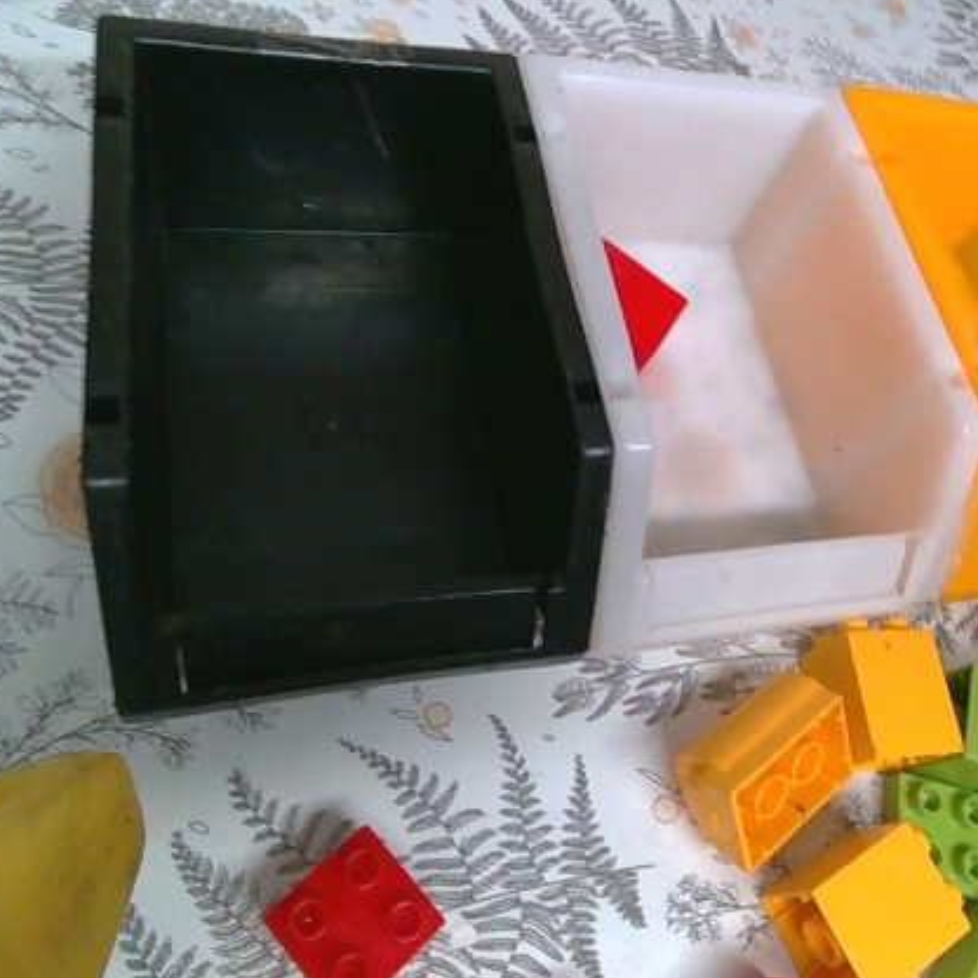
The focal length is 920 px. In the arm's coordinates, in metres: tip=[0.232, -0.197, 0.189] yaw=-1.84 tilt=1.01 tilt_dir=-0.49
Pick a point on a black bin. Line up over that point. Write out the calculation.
Black bin: at (332, 405)
Spot straight below the gripper: (389, 898)
Offset right in the picture ≈ -0.029 m
Offset up in the picture ≈ 0.144 m
Picture right, in the arm's axes = (cos(yaw), sin(yaw)) = (cos(-1.84), sin(-1.84)) = (-0.266, -0.964)
Picture up, in the arm's axes = (-sin(yaw), cos(yaw)) = (0.964, -0.266)
Move = offset right × picture right + offset up × picture up = -0.029 × (-0.266, -0.964) + 0.144 × (0.964, -0.266) = (0.147, -0.010) m
New position = tip + move = (0.232, -0.197) + (0.147, -0.010) = (0.379, -0.207) m
Distance to move = √(0.147² + (-0.010)²) = 0.147 m
Lined up already (within 0.02 m)? 0.147 ≥ 0.02, so no
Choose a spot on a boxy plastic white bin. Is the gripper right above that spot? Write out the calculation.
Boxy plastic white bin: at (781, 144)
Spot straight below the gripper: (389, 898)
Offset right in the picture ≈ 0.113 m
Offset up in the picture ≈ 0.247 m
Picture right, in the arm's axes = (cos(yaw), sin(yaw)) = (cos(-1.84), sin(-1.84)) = (-0.266, -0.964)
Picture up, in the arm's axes = (-sin(yaw), cos(yaw)) = (0.964, -0.266)
Move = offset right × picture right + offset up × picture up = 0.113 × (-0.266, -0.964) + 0.247 × (0.964, -0.266) = (0.208, -0.175) m
New position = tip + move = (0.232, -0.197) + (0.208, -0.175) = (0.440, -0.372) m
Distance to move = √(0.208² + (-0.175)²) = 0.272 m
Lined up (within 0.02 m)? 0.272 ≥ 0.02, so no
